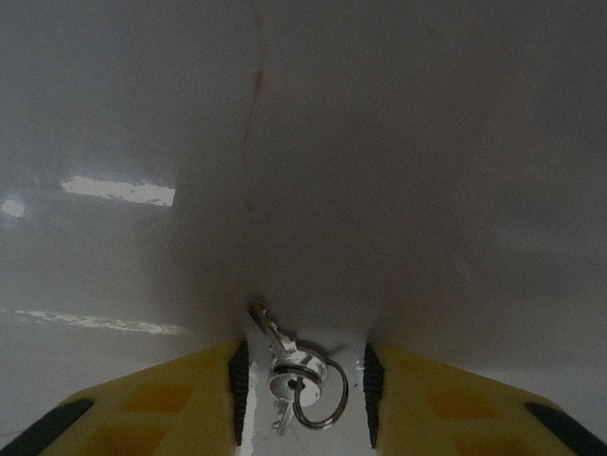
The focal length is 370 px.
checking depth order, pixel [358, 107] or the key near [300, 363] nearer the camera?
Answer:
pixel [358, 107]
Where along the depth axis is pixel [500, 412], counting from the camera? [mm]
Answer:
61 mm
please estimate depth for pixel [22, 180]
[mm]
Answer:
70 mm
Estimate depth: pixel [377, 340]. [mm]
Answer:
90 mm
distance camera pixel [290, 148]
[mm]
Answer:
67 mm
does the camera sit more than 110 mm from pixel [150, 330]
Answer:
no
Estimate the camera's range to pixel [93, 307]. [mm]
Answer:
86 mm
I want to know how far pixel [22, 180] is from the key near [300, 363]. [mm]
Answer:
72 mm
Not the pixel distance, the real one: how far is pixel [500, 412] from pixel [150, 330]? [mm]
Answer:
75 mm
